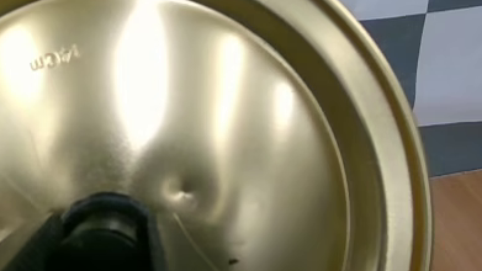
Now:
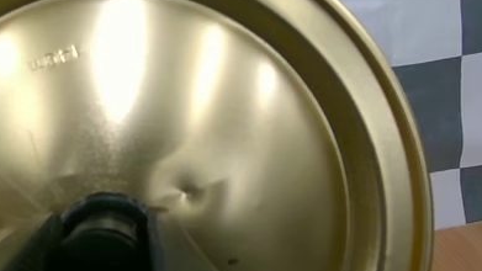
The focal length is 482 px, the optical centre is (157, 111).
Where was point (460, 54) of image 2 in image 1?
[426, 11]
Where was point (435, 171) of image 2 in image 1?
hidden
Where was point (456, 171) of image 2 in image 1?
hidden
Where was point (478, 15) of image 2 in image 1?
out of view
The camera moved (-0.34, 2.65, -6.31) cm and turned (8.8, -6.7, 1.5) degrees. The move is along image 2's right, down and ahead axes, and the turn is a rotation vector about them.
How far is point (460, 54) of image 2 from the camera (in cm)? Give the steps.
Same point in image 1: (426, 11)
Lens distortion: small
Without the rotation = (426, 11) rotated by (-8.8, 6.7, -1.5) degrees = (496, 74)
Parallax in x = 496 - 460 = 36 px
Pixels from centre = 496 - 157 = 339 px
Depth = (focal length * move right - pixels from centre * move ahead) / parallax = (482 * (-0.34) - 339 * (-6.31)) / 36 = (-163.88 - (-2139.09)) / 36 = 1975.21 / 36 = 54.9 cm
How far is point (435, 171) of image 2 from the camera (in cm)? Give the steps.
Same point in image 1: hidden, so can't triangulate
Estimated depth: about 61.7 cm
